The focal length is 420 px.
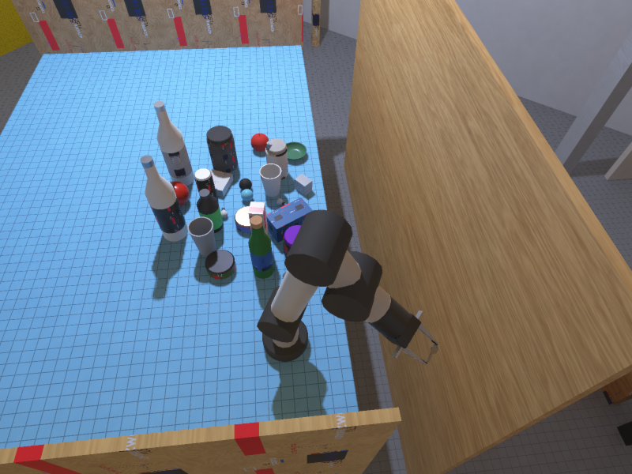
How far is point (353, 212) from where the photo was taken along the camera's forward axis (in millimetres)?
2428

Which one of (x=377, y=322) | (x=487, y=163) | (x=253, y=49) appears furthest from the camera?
(x=253, y=49)

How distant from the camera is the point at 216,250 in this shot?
3.985 feet

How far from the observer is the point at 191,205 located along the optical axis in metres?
1.362

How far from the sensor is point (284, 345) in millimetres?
1032

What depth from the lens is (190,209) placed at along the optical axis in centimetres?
135.2

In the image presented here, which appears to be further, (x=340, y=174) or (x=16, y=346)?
(x=340, y=174)

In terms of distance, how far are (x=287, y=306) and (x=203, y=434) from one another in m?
0.297

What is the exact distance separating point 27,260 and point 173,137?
1.831ft

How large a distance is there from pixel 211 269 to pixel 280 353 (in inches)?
12.51

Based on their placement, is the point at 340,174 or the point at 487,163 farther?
the point at 340,174

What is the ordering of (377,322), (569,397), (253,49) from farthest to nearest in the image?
(253,49) > (377,322) > (569,397)

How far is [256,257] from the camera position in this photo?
111.5cm

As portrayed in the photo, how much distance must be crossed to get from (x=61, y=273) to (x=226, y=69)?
3.656 feet

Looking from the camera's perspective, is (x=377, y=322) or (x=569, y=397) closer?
(x=569, y=397)

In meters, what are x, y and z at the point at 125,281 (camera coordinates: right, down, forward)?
(-0.543, 0.127, 1.187)

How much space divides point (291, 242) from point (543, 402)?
698 mm

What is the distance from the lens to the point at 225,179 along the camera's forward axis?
139.4 cm

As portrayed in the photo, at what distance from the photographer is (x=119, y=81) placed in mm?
1767

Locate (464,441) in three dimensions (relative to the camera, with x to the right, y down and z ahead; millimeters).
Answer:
(374, 515, 1052)

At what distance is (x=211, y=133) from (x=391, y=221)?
730mm

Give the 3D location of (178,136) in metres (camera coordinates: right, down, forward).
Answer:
(-0.419, -0.308, 1.273)

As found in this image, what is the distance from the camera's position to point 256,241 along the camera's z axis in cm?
107.4
